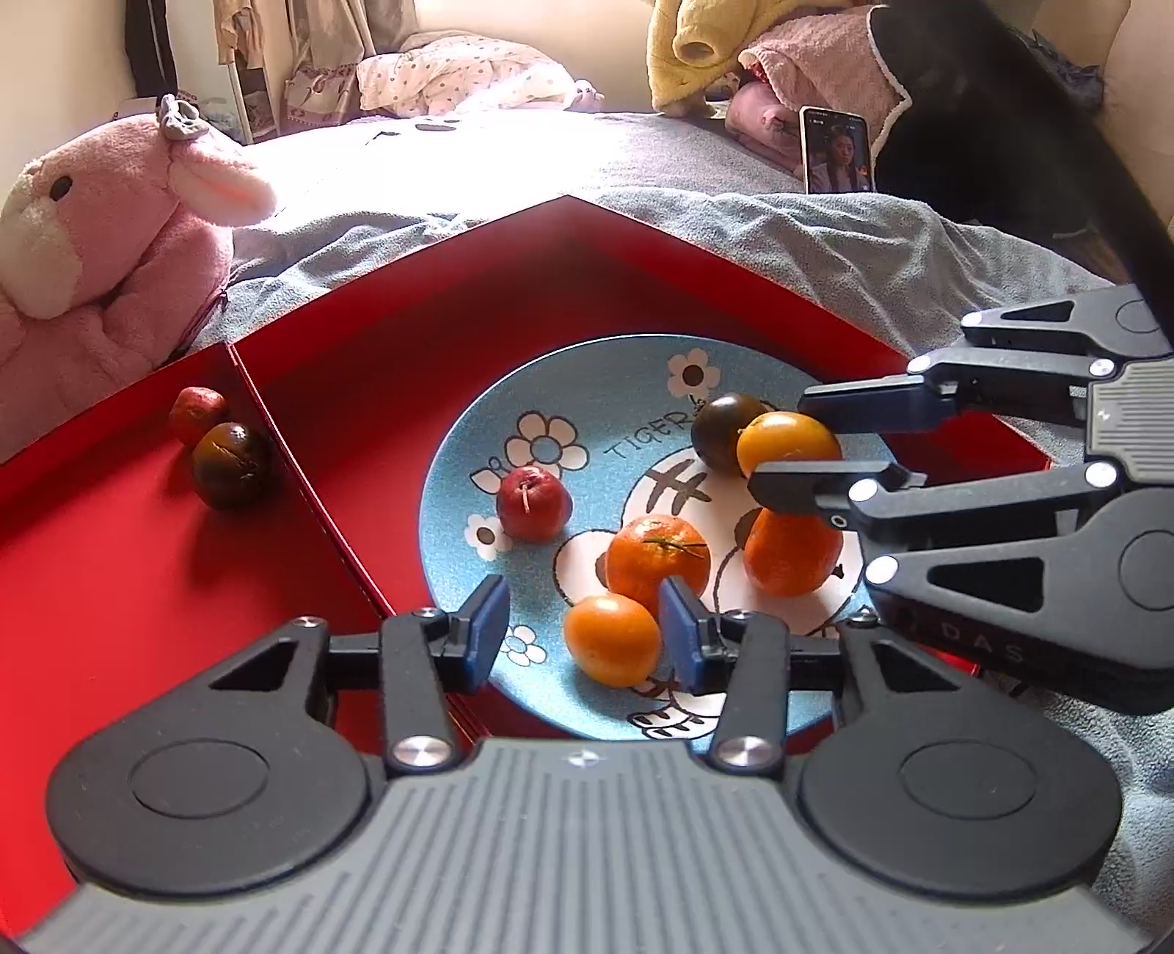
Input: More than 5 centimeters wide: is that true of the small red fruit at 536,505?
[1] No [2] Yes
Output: 1
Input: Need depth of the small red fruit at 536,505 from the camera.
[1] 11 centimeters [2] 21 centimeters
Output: 2
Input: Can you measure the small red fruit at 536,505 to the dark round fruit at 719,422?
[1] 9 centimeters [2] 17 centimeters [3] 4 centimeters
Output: 1
